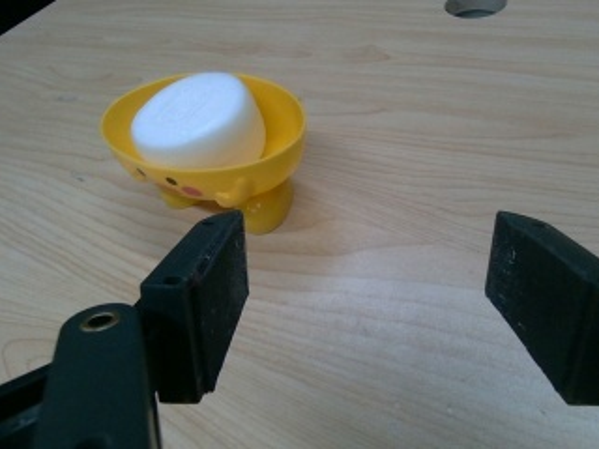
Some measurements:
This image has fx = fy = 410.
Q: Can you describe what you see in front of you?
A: I see a light wood-grain tabletop with a yellow, animal-faced dish holding a smooth white rounded object that looks like soap. My two black gripper fingers are open in the foreground, with bare table between them. There is also a round hole or dark disc at the top edge of the view.
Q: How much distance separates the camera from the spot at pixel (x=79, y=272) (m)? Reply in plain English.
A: The distance between the lens and the spot at pixel (x=79, y=272) is 0.246 m.
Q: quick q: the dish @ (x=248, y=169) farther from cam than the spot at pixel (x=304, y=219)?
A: No
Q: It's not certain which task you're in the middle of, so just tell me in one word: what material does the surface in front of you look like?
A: Wood
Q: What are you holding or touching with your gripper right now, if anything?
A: Nothing, my gripper is open and empty.
